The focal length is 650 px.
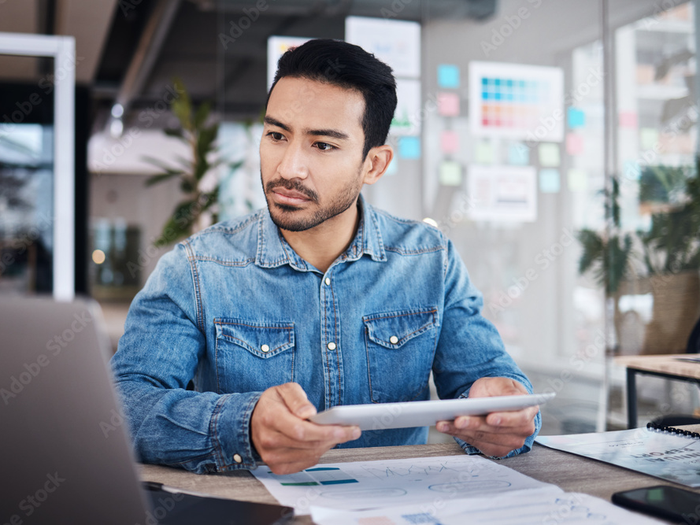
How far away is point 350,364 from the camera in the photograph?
1.36 metres

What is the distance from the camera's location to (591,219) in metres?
3.84

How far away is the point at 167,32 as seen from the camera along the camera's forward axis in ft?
22.5

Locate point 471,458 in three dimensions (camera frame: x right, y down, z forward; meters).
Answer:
(0.19, 0.31, 1.01)

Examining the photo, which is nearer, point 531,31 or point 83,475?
point 83,475

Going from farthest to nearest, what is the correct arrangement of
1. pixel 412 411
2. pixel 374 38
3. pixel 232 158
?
pixel 232 158
pixel 374 38
pixel 412 411

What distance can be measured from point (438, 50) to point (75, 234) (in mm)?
5015

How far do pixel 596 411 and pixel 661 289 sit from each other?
0.81m

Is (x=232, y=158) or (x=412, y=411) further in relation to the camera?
(x=232, y=158)

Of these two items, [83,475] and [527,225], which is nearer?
[83,475]

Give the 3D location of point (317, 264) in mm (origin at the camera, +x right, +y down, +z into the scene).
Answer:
(-72, 5, 1436)

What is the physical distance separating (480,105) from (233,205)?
2.49 m

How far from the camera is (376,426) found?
81cm

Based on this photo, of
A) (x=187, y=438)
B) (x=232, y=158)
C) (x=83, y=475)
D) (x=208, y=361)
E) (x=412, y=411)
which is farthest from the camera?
(x=232, y=158)

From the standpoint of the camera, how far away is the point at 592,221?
3840 millimetres

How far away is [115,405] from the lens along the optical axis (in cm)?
52

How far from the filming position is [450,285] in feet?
4.81

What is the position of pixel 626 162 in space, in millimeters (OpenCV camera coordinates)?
(1613, -584, 3798)

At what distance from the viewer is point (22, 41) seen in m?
4.24

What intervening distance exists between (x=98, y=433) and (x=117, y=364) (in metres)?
0.65

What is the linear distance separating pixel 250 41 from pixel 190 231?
1439mm

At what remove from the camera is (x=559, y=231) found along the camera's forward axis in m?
3.92

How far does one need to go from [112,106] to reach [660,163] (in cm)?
915
